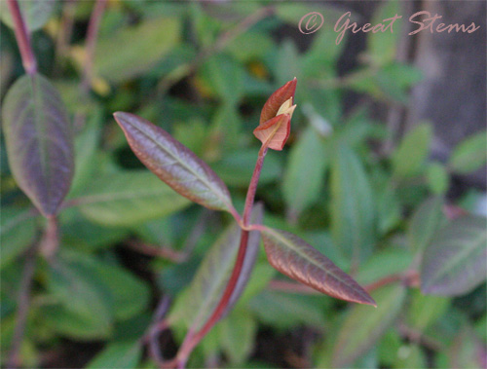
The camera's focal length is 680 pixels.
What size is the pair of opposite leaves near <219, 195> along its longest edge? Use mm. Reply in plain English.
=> It measures roughly 91 mm.
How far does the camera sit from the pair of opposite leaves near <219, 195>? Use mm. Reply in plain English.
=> It's 200 mm away.
